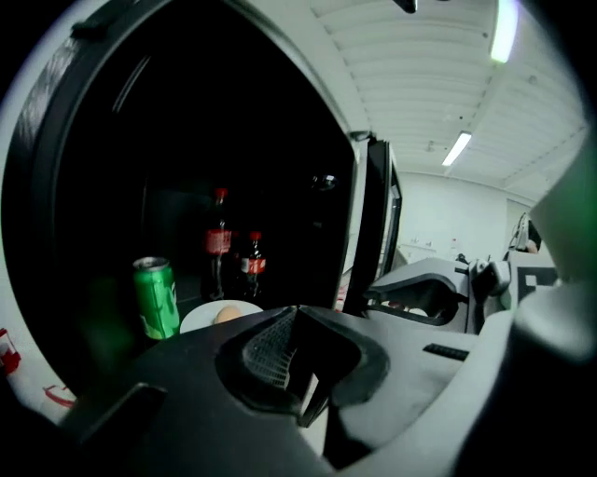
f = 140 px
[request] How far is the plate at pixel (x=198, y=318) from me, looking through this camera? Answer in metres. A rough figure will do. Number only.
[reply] 0.22
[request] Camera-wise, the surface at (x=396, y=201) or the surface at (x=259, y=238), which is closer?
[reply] surface at (x=259, y=238)
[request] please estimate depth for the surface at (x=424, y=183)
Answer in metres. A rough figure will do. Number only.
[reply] 2.87
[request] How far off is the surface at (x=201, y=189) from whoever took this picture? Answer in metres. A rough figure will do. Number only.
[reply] 0.30
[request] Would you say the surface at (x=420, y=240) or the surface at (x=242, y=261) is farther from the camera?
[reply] surface at (x=420, y=240)
